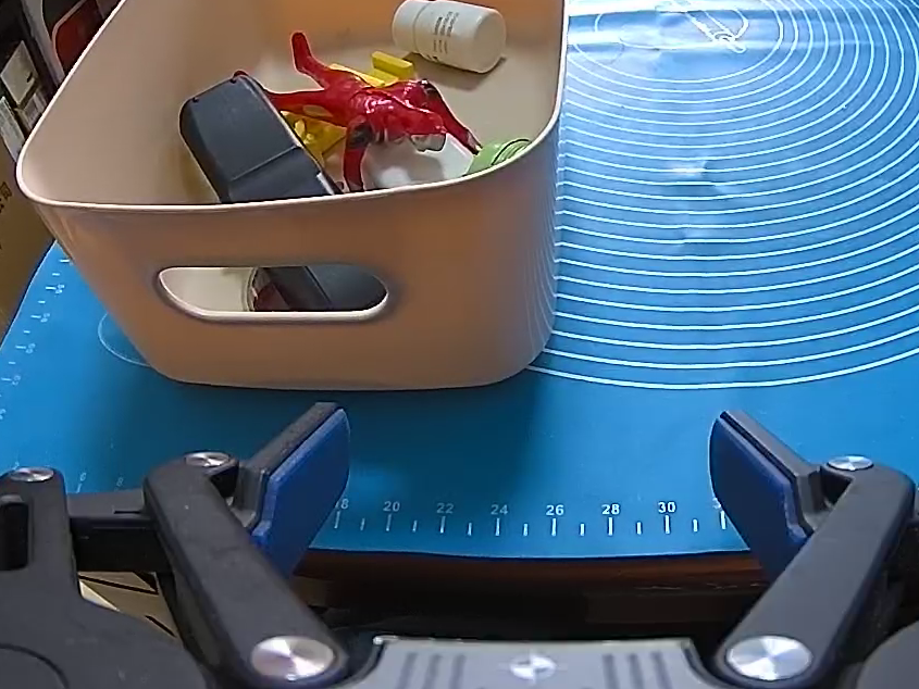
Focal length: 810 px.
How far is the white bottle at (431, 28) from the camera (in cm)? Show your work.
Real size ≈ 7.0 cm
Endpoints: (392, 20), (505, 45)
Size in pixels = √((505 − 392)² + (45 − 20)²) = 116 px
Depth = focal length × real size ÷ size in pixels = 810 × 7.0 ÷ 116 = 48.9 cm
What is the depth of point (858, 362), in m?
0.308
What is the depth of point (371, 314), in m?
0.268
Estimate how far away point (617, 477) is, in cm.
28.3
